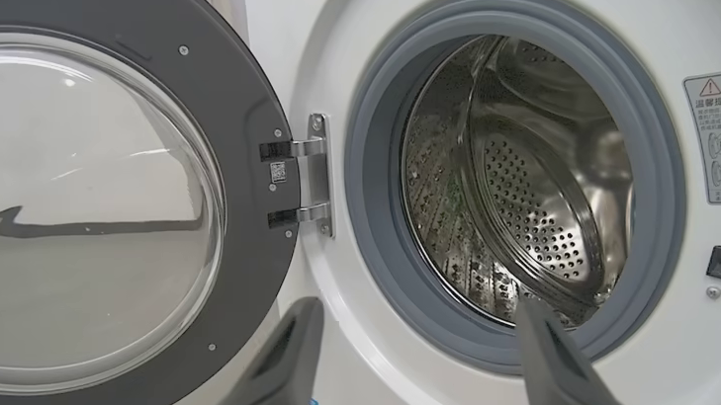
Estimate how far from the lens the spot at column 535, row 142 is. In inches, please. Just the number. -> 27.2
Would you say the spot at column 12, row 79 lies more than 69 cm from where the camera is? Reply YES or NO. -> NO
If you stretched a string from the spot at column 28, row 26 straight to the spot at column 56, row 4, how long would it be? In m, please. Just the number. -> 0.026
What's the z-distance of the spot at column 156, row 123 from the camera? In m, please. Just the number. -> 0.427
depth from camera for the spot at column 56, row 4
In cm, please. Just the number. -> 38.6
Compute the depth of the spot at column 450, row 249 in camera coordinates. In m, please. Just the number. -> 0.711
